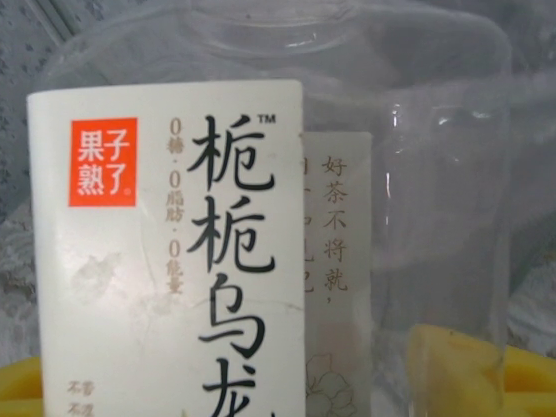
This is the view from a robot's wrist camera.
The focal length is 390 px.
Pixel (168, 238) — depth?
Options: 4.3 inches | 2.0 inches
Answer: 2.0 inches
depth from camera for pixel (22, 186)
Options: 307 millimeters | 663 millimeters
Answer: 663 millimeters
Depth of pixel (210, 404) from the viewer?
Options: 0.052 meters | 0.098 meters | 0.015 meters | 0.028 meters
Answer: 0.052 meters
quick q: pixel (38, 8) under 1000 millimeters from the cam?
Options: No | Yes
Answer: Yes
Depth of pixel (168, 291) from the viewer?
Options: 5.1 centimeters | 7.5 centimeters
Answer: 5.1 centimeters
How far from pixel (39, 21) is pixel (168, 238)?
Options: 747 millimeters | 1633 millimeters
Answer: 747 millimeters
